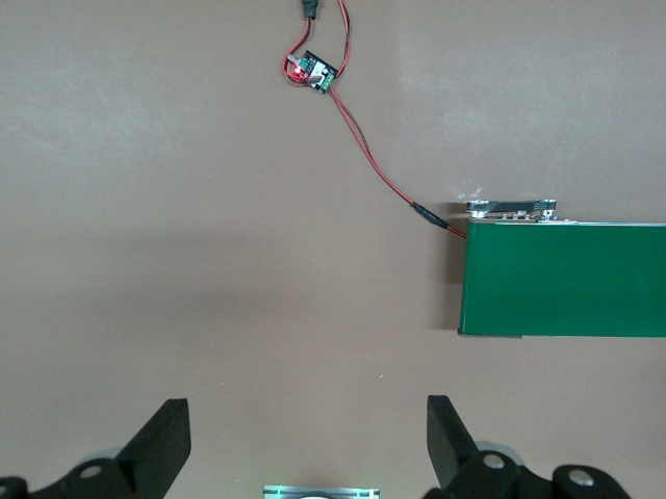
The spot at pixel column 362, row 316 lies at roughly 603 millimetres from the camera.
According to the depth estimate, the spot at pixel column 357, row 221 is 572 millimetres from the camera.
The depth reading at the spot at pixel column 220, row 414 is 647 millimetres.
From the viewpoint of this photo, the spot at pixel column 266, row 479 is 672 millimetres away.
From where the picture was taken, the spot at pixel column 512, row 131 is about 539 millimetres away.
